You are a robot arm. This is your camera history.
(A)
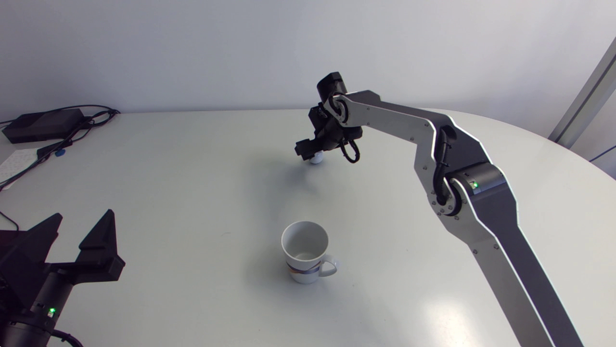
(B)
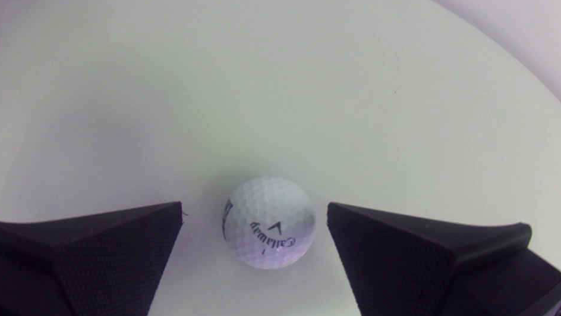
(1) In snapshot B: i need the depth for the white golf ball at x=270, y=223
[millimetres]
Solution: About 100 mm
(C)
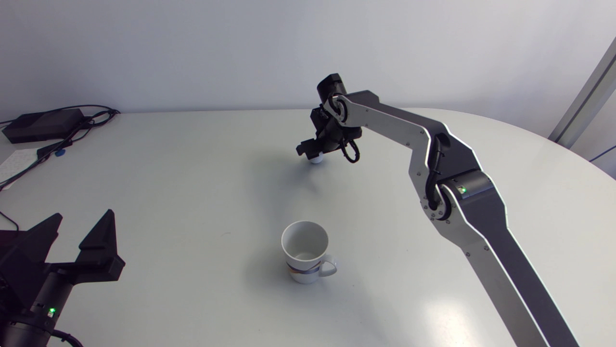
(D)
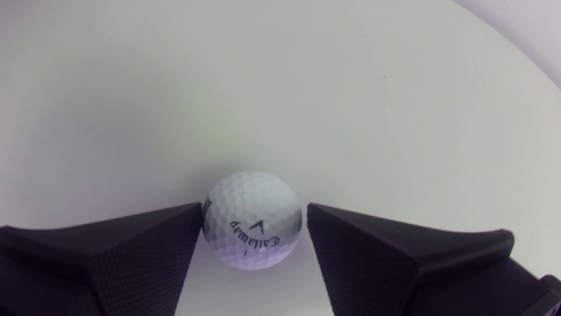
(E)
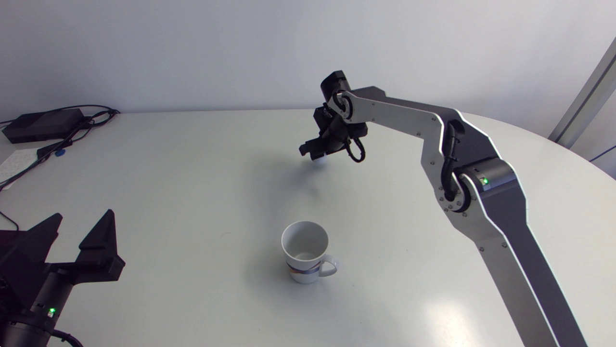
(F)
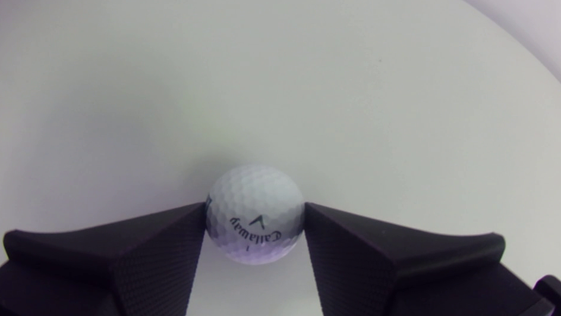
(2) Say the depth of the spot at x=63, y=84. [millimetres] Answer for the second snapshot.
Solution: About 172 mm
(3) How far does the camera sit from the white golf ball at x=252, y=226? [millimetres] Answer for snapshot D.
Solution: About 115 mm
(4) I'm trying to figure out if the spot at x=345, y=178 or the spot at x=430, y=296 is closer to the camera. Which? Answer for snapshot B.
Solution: The spot at x=430, y=296
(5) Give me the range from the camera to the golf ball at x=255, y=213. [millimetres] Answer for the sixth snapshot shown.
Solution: About 122 mm
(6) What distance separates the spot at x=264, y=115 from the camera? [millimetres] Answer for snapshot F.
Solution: About 165 mm
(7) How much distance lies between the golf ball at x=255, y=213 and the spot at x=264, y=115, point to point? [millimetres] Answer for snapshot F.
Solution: About 67 mm
